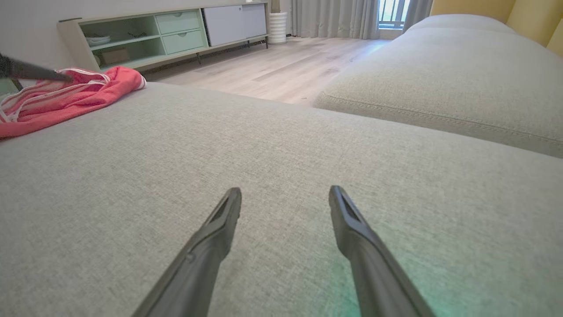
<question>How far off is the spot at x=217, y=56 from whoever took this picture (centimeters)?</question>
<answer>around 256.1 centimeters</answer>
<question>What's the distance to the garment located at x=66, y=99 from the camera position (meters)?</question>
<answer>around 0.311 meters</answer>
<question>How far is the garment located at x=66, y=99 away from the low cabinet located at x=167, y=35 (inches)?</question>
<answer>around 76.0 inches</answer>
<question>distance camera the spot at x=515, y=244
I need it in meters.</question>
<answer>around 0.103 meters</answer>
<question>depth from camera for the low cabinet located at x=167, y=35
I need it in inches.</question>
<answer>around 70.3 inches</answer>
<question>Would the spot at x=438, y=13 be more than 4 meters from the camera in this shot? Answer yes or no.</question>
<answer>no</answer>
